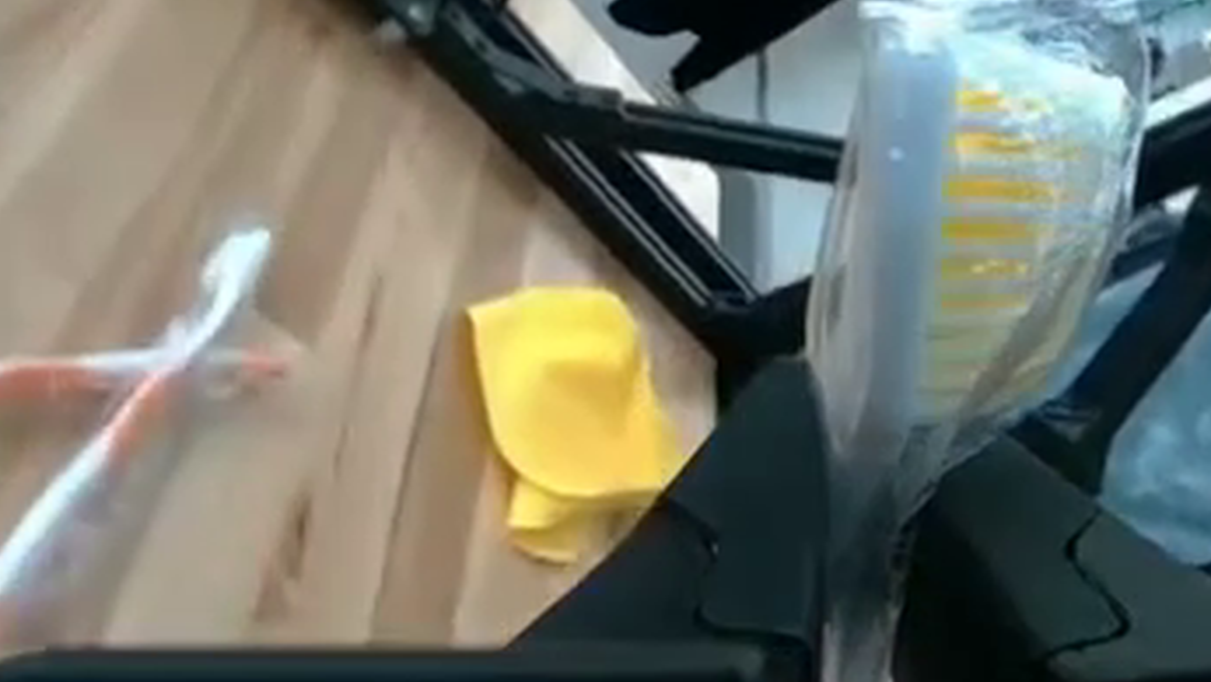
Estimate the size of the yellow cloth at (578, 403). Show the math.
Physical span ≈ 11.9 cm
Edge pixels: (555, 287), (603, 527)
Apparent span = √((603 - 555)² + (527 - 287)²) = 245 px
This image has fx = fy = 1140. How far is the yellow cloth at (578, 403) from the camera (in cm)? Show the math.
Depth = focal length · physical span / apparent span = 1140 · 11.9 / 245 = 55.4 cm
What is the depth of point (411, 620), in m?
0.428
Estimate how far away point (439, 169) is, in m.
0.563
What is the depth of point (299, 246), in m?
0.457
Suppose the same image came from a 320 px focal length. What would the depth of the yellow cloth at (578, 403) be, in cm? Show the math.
Depth = focal length · physical span / apparent span = 320 · 11.9 / 245 = 15.5 cm
